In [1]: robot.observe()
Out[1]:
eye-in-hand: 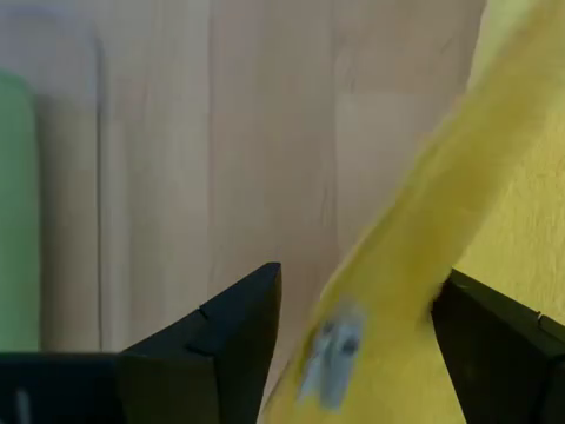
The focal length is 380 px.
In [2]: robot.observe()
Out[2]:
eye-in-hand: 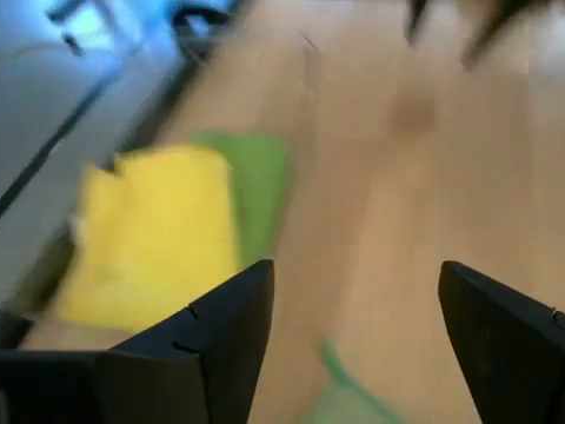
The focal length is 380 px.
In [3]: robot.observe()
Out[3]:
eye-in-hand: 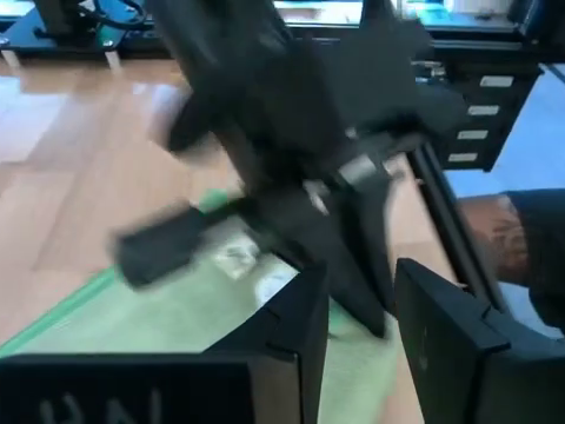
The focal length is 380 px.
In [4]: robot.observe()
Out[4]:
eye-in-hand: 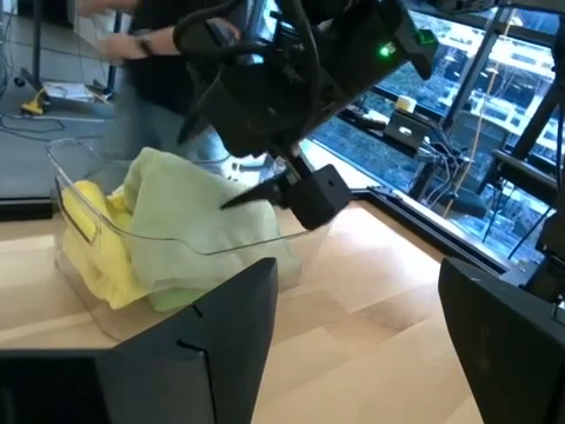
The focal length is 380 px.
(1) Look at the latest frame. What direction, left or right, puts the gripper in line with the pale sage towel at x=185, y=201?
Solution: Left.
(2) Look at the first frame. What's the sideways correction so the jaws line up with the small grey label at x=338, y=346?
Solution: Estimate: 0.5 centimeters to the left.
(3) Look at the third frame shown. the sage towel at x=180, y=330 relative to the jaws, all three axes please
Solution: The fingertips need to go 9.8 centimeters to the left, 9.0 centimeters down and 9.7 centimeters forward.
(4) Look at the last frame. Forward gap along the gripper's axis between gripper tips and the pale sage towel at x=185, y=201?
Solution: Close to 21.1 centimeters.
